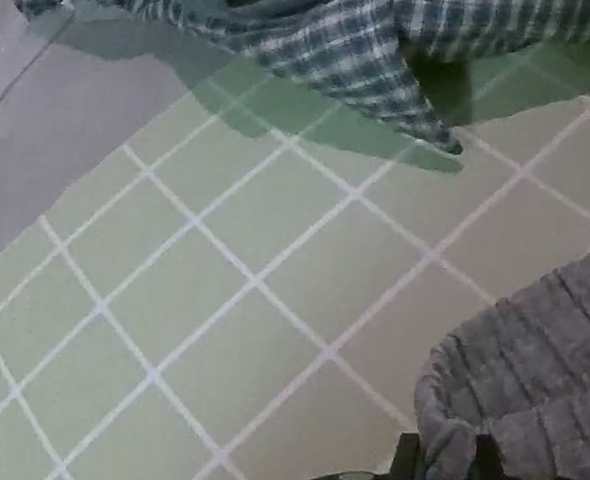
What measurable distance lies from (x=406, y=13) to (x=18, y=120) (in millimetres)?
207

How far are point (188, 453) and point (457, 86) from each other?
169 millimetres

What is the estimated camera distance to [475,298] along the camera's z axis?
0.644 feet

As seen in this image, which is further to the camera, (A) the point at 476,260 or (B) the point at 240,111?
(B) the point at 240,111

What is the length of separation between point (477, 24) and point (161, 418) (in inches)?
6.66

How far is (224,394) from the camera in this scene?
20.0 centimetres

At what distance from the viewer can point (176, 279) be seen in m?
0.227

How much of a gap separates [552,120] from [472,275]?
0.246ft

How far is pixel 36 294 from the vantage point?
0.793ft

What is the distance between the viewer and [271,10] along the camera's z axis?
22.4 cm

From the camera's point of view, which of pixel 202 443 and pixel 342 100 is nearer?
pixel 202 443

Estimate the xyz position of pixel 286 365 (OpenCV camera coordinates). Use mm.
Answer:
(-3, 39, 200)

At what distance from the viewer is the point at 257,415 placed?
19.3cm

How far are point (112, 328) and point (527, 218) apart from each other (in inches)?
5.92

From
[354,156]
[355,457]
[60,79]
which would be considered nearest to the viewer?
[355,457]

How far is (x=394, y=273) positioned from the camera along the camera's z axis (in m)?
0.208

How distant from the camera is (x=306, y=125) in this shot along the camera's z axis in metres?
0.252

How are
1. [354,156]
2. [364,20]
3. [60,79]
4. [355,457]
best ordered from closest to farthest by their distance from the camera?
[355,457], [364,20], [354,156], [60,79]

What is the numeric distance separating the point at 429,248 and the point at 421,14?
0.079 metres

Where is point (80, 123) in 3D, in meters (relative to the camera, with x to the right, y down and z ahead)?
(-0.103, -0.055, 0.290)

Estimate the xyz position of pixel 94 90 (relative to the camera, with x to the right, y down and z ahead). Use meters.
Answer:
(-0.101, -0.073, 0.301)

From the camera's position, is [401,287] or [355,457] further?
[401,287]

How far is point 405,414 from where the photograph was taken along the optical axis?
18.1cm
